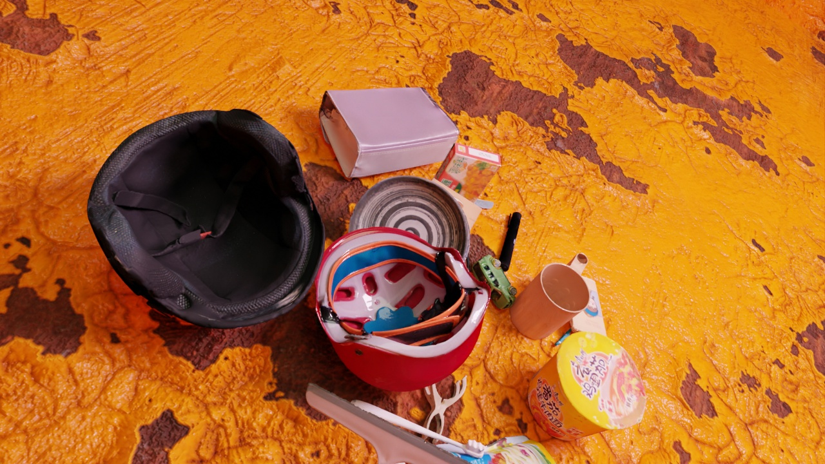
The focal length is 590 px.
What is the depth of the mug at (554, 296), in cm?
92.3
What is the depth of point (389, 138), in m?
0.959
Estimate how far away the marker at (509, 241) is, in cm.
101.7
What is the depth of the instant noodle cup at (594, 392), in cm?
83.4
